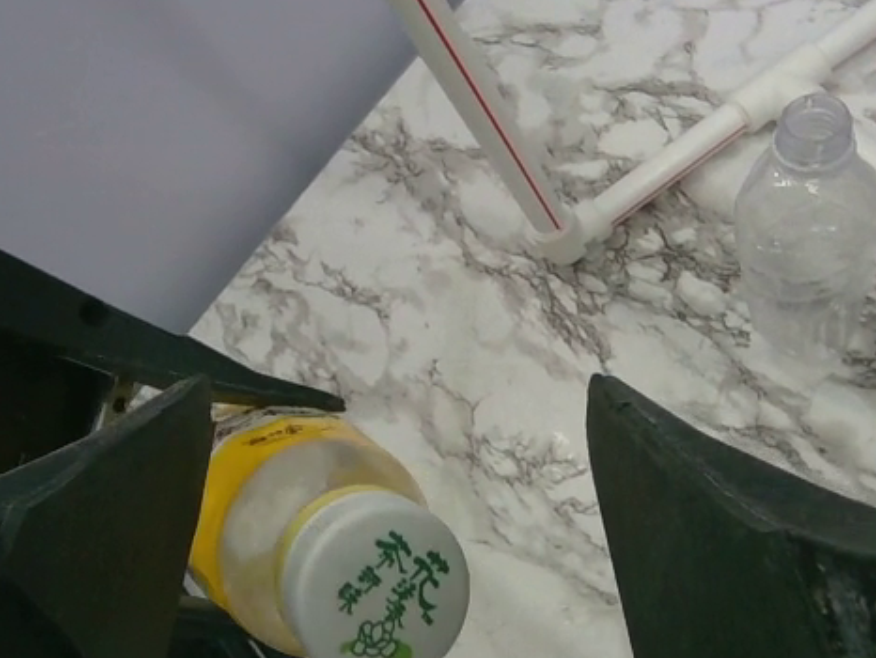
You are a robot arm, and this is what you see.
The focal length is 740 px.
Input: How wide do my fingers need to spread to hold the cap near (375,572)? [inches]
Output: 1.3 in
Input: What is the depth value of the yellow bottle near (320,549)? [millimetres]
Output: 118 mm
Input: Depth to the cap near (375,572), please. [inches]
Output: 4.7 in
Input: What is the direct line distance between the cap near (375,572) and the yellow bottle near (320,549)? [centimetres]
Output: 1.0 cm
